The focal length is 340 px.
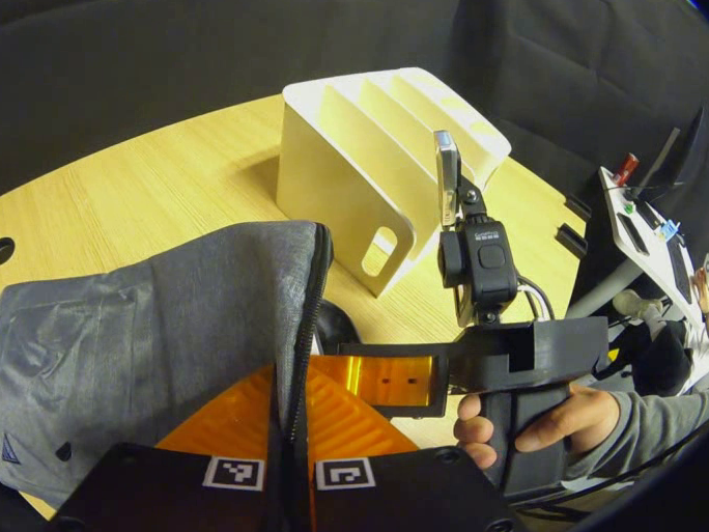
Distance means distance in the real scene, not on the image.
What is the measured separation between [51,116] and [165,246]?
12.57 inches

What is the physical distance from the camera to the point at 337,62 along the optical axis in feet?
2.270

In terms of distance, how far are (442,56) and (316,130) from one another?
106.4 centimetres

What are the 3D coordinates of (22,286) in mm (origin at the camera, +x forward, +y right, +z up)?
(235, -371, -43)

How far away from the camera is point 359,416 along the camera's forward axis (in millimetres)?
106

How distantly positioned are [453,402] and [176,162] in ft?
1.872

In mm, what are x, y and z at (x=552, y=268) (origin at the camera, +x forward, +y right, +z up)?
(570, 396, -16)

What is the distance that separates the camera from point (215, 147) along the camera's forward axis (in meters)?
0.507

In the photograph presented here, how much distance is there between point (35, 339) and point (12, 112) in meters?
0.378

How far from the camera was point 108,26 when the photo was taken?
24.3cm

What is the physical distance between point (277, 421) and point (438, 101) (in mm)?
522

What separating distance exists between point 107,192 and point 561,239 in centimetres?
87.9

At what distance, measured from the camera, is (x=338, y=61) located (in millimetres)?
689

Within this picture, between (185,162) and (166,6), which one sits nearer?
(166,6)

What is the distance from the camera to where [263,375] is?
0.127 m

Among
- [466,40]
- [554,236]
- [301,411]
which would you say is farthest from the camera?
[466,40]

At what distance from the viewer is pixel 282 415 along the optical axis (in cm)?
10.0

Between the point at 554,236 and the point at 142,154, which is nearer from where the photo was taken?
the point at 142,154

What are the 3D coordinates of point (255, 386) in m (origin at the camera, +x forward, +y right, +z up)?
(0.118, -0.036, -0.054)

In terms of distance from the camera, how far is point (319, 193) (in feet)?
1.253

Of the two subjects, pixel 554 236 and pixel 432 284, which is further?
pixel 554 236

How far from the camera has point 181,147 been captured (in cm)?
48.4

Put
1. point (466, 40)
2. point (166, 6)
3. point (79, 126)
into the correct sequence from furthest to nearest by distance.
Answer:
1. point (466, 40)
2. point (79, 126)
3. point (166, 6)
